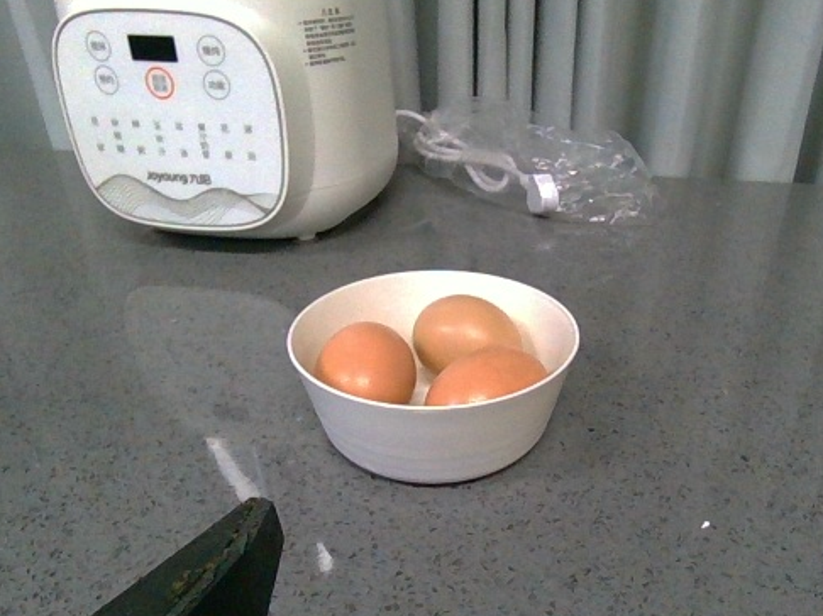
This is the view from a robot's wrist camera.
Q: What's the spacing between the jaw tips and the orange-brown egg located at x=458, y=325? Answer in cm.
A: 20.5 cm from the fingertips.
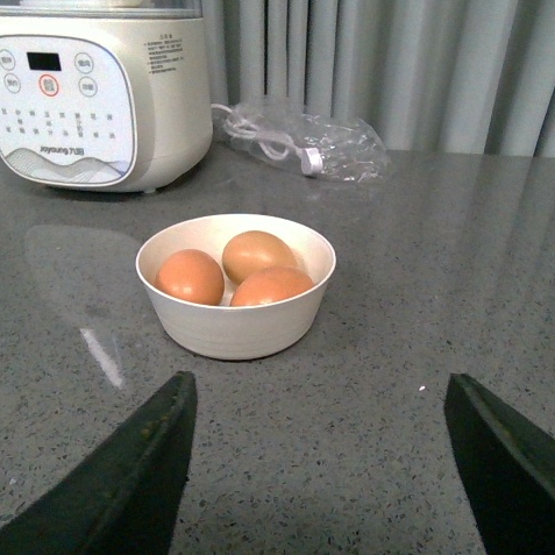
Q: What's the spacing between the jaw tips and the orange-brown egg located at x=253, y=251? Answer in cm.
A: 20.6 cm from the fingertips.
